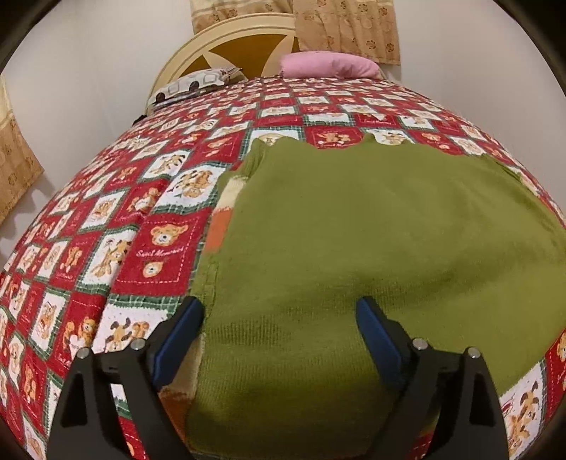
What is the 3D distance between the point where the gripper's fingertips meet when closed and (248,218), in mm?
59

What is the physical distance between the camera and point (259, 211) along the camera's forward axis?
0.16 meters

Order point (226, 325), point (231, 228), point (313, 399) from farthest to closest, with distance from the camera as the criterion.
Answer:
1. point (231, 228)
2. point (226, 325)
3. point (313, 399)

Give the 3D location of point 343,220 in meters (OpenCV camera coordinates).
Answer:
(0.046, -0.014, 0.145)

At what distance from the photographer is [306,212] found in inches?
5.99

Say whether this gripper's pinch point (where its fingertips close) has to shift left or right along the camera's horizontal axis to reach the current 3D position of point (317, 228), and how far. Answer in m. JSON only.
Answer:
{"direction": "right", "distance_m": 0.027}

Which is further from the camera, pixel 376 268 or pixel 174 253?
pixel 174 253

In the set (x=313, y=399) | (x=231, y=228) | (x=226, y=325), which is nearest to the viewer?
(x=313, y=399)

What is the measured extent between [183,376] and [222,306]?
4.4 cm

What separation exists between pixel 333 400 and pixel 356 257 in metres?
0.08

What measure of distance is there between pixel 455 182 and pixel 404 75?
1.85m

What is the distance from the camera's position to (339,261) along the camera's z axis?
0.12m

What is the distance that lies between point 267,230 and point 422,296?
10.5 cm

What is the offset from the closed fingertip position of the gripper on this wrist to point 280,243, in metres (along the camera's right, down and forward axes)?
(0.003, -0.033, 0.004)

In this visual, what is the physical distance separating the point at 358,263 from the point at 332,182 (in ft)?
0.26

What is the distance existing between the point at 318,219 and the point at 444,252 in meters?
0.09

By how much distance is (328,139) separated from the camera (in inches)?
10.71

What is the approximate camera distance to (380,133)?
11.09 inches

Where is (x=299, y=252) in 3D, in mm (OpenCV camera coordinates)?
(13, 7, 129)

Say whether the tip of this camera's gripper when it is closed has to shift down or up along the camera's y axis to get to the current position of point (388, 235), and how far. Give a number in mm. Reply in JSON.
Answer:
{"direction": "up", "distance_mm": 38}

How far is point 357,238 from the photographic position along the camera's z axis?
132mm

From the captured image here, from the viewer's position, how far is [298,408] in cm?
7.3

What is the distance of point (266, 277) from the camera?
0.387 ft

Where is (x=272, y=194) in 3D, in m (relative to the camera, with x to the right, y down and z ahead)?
(-0.003, -0.036, 0.164)

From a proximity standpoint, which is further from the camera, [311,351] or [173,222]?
[173,222]

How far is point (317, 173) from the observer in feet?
0.58

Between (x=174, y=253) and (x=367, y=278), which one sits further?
(x=174, y=253)
